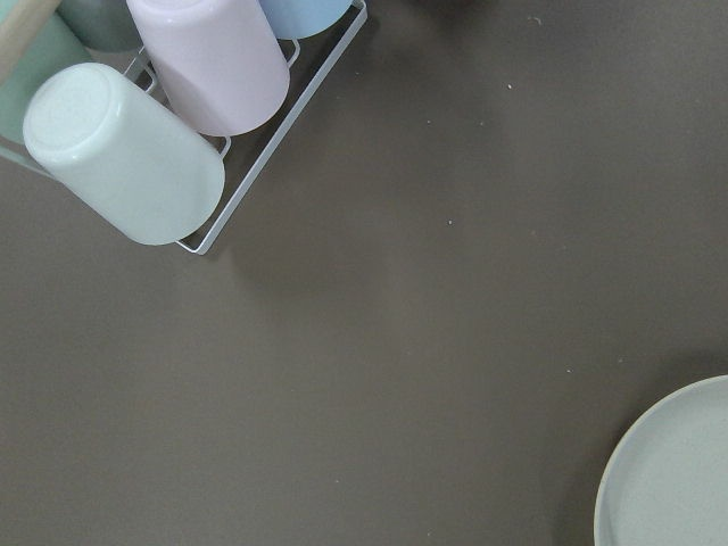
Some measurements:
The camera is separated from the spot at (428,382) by 38.1 cm.
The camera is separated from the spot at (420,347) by 38.3 cm.
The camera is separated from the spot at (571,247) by 38.0 cm.
